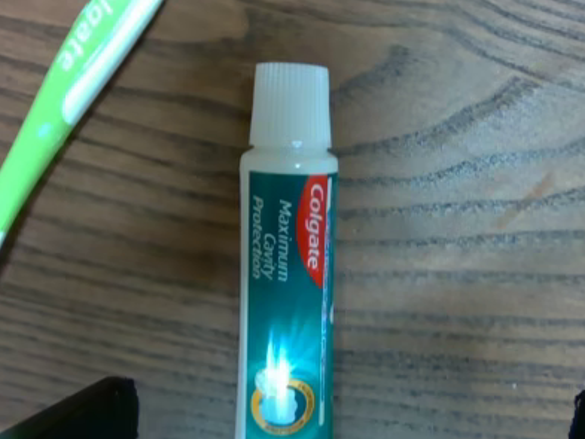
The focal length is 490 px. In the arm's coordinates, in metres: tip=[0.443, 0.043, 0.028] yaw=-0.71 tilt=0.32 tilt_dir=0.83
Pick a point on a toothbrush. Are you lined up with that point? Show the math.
Toothbrush: at (115, 18)
Where the gripper would land: (347, 343)
Offset right in the image ≈ -0.054 m
Offset up in the image ≈ 0.081 m
Image right, in the arm's axes = (cos(yaw), sin(yaw)) = (cos(-0.71), sin(-0.71)) = (0.758, -0.652)
Image up, in the arm's axes = (-sin(yaw), cos(yaw)) = (0.652, 0.758)
Move = offset right × image right + offset up × image up = -0.054 × (0.758, -0.652) + 0.081 × (0.652, 0.758) = (0.012, 0.097) m
New position = tip + move = (0.443, 0.043) + (0.012, 0.097) = (0.455, 0.140) m
Length of the move = √(0.012² + 0.097²) = 0.098 m
Lined up (within 0.02 m)? 0.098 ≥ 0.02, so no
